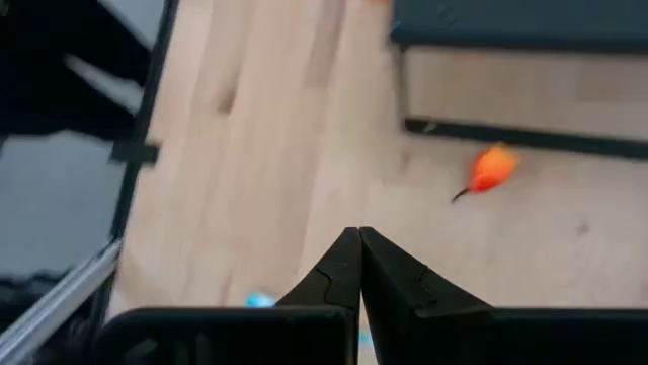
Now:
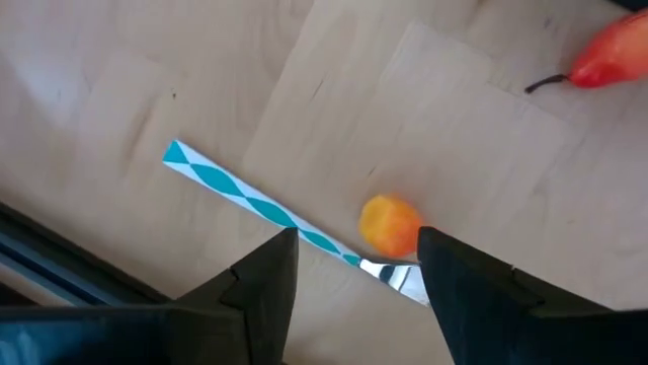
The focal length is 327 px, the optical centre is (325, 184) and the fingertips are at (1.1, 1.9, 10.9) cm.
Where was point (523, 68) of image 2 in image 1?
[445, 189]
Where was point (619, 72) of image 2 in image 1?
[492, 180]
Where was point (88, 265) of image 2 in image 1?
out of view
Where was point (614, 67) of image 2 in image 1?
[488, 178]
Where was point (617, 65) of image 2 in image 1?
[489, 176]
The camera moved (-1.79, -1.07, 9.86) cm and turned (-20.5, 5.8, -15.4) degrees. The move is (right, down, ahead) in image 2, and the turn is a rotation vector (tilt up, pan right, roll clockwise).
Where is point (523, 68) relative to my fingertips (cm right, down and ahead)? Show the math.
In image 1: (445, 189)
Lens distortion: small
Without the rotation = (445, 189) rotated by (20.5, -5.8, 15.4) degrees = (423, 99)
Shift in x = 423 − 523 = -100 px
Pixels from centre = 423 − 325 = 98 px
Depth = (focal length × move right − pixels from centre × move ahead) / shift = (327 × (-1.79) − 98 × 9.86) / (-100) = (-585.33 − 966.28) / (-100) = -1551.61 / (-100) = 15.5 cm
Right of the camera = (x − centre x) × depth / focal length = (523 − 325) × 15.5 / 327 = 9.4 cm
Down from the camera = (y − centre y) × depth / focal length = (68 − 184) × 15.5 / 327 = -5.5 cm
From the fingertips = (right, down, depth) − fingertips = (9.4, -5.5, 15.5) − (1.1, 1.9, 10.9) = (8.3, -7.4, 4.6) cm
Between the fingers? no
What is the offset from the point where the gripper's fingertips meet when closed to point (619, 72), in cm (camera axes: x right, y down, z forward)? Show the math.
In image 1: (492, 180)
Lens distortion: small
Without the rotation = (492, 180) rotated by (20.5, -5.8, 15.4) degrees = (470, 104)
Shift in x = 470 − 619 = -149 px
Pixels from centre = 470 − 325 = 145 px
Depth = (focal length × move right − pixels from centre × move ahead) / shift = (327 × (-1.79) − 145 × 9.86) / (-149) = (-585.33 − 1429.7) / (-149) = -2015.03 / (-149) = 13.5 cm
Right of the camera = (x − centre x) × depth / focal length = (619 − 325) × 13.5 / 327 = 12.1 cm
Down from the camera = (y − centre y) × depth / focal length = (72 − 184) × 13.5 / 327 = -4.6 cm
From the fingertips = (right, down, depth) − fingertips = (12.1, -4.6, 13.5) − (1.1, 1.9, 10.9) = (11.0, -6.5, 2.6) cm
Between the fingers? no
